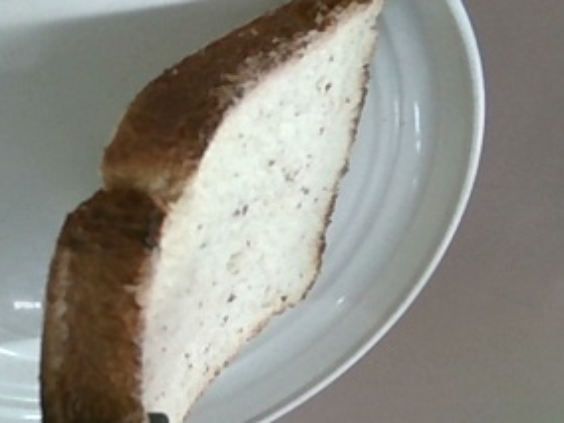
1. Between point (114, 233) and point (386, 18), how much farther out is the latter?
About 91 millimetres.
2. Between the slice at pixel (219, 237) and point (286, 362), how much farther out is the latter?
About 124 millimetres.
3. Between point (171, 376) and point (521, 290), how much farther out is the latter?
About 186 millimetres.
4. Between point (183, 112) and point (300, 175), how much farther out is the latter?
About 39 millimetres.
